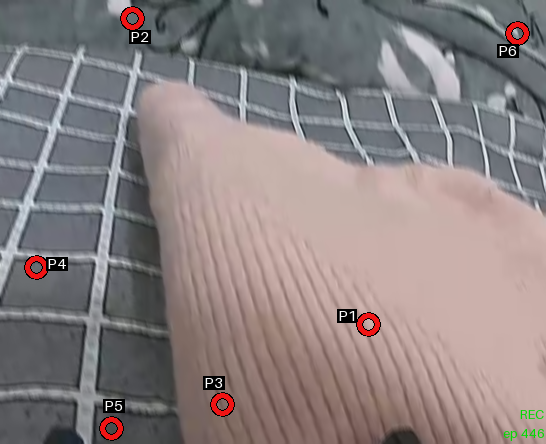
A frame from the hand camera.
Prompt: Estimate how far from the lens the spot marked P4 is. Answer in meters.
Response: 0.209 m

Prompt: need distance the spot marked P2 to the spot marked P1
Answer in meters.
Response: 0.356 m

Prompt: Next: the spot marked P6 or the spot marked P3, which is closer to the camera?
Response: the spot marked P3

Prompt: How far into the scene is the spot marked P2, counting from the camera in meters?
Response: 0.402 m

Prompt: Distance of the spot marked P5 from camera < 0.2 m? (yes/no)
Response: yes

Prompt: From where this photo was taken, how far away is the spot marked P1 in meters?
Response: 0.144 m

